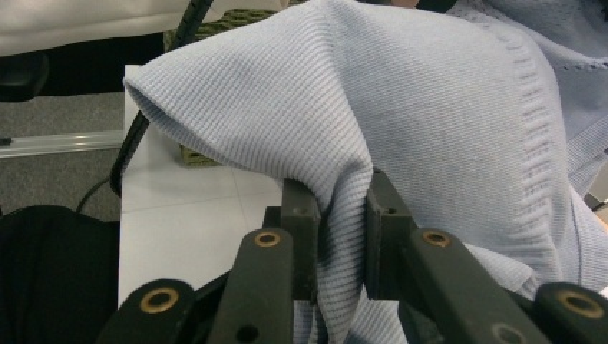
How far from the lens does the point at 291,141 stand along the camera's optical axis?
0.276ft

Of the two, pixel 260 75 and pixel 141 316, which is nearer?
pixel 141 316

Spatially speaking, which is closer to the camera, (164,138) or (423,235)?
(423,235)

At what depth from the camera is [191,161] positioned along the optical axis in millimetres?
322

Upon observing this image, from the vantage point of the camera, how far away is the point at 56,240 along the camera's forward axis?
1.024 ft

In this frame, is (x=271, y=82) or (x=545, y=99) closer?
(x=271, y=82)

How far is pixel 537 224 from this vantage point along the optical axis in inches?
4.17

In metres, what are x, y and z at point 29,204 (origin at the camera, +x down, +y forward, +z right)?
(0.101, 0.945, -0.837)

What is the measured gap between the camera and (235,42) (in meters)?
0.089

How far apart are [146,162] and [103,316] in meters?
0.150

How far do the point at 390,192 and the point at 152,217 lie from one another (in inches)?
10.13

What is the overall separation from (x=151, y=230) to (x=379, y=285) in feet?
0.820

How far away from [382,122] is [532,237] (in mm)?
65

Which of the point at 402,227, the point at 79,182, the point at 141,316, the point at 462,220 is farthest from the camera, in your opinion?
the point at 79,182

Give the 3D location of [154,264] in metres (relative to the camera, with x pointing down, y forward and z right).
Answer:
(0.077, 0.255, -0.122)

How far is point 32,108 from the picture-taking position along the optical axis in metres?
1.211

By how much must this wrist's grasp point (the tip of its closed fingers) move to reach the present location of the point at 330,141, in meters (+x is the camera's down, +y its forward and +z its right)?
(-0.015, -0.028, -0.002)

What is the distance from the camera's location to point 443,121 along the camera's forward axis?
9.8 cm

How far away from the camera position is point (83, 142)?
114.0 cm

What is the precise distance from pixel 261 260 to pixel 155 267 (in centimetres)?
23.0

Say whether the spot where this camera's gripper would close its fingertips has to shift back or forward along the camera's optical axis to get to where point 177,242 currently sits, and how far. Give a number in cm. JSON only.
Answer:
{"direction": "forward", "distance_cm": 15.9}

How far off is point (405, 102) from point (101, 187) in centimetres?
117.1

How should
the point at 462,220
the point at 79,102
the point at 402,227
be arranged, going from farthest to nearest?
1. the point at 79,102
2. the point at 462,220
3. the point at 402,227

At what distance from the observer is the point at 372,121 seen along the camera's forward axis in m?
0.102

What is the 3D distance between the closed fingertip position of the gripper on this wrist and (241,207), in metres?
0.213

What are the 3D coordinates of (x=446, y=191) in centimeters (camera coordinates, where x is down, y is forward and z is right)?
(0.7, 10.4, 4.8)

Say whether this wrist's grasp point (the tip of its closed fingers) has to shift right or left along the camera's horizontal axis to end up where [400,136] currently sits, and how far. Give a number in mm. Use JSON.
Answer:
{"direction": "right", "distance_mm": 23}
